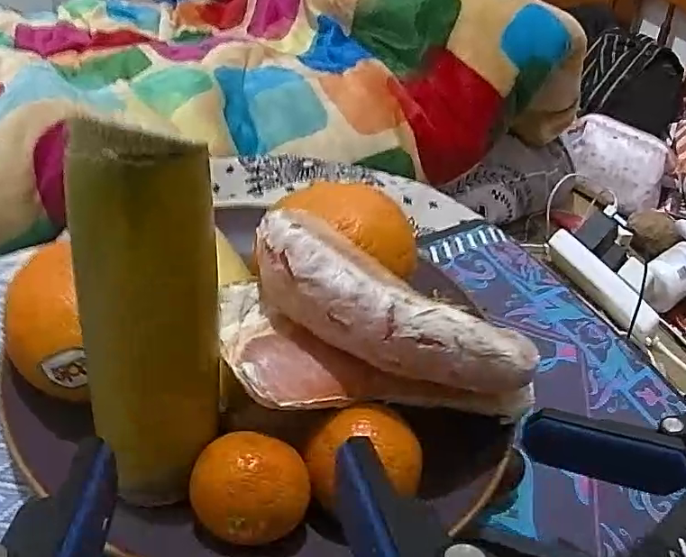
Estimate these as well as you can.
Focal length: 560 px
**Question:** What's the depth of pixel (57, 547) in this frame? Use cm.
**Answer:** ~7 centimetres

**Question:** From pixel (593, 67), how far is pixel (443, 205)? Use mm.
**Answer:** ~928 millimetres

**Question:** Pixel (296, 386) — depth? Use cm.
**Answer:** ~15 centimetres

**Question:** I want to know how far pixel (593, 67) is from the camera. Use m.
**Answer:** ~1.04 metres

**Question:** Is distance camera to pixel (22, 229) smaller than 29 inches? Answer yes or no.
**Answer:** Yes

